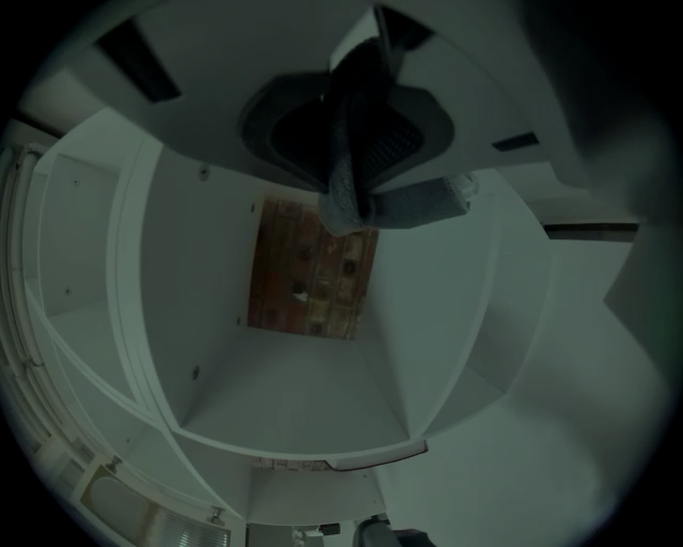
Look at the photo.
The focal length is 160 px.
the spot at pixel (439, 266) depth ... 16.2 cm.
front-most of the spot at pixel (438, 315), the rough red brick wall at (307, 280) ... The spot at pixel (438, 315).
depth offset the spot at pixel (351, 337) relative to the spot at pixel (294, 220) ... 7.0 cm.
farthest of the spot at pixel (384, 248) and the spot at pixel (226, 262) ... The spot at pixel (384, 248).
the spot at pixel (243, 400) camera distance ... 13.3 cm.
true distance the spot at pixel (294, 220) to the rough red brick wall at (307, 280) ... 14.6 cm.
